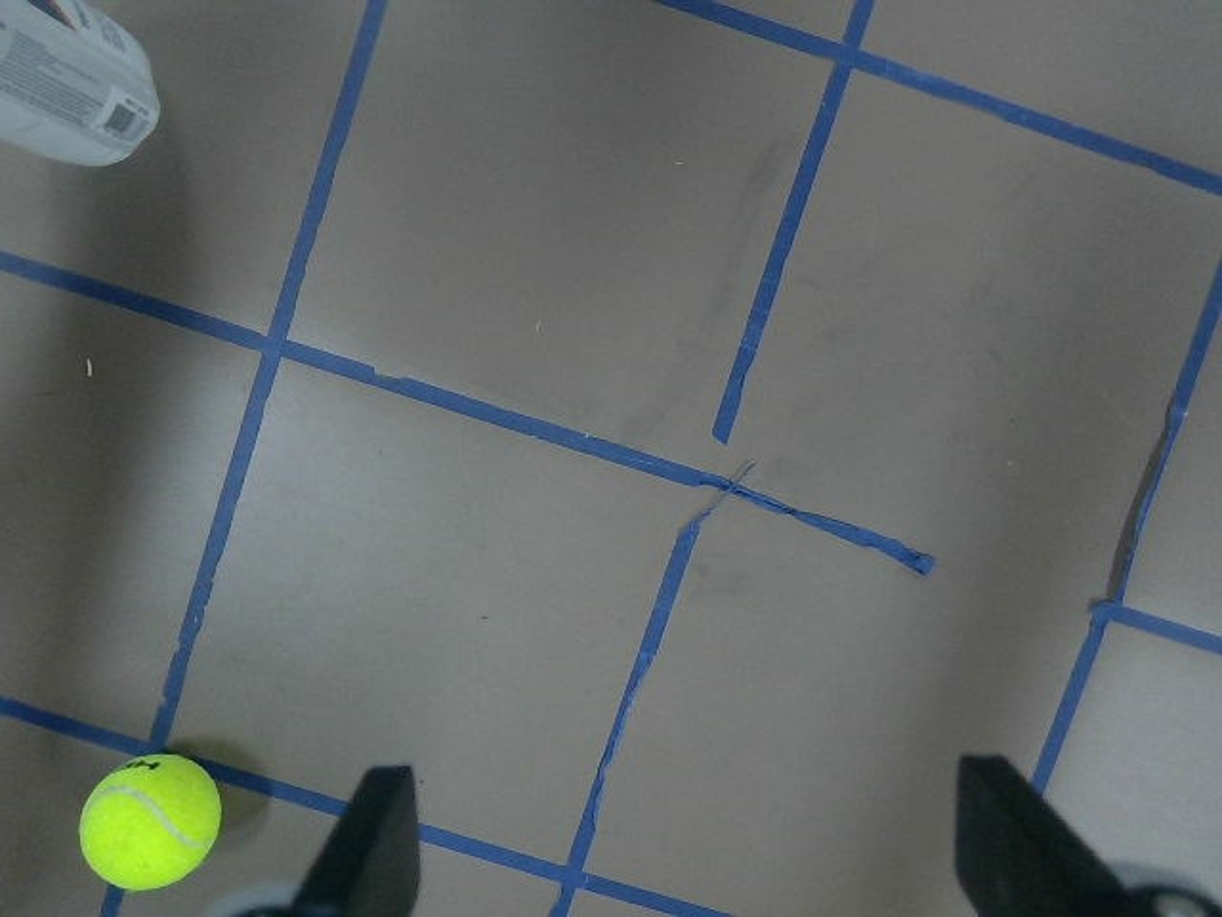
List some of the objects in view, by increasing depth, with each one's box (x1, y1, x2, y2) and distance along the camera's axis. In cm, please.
white plastic bottle: [0, 0, 160, 166]; 39.3 cm
yellow tennis ball: [78, 755, 221, 890]; 43.3 cm

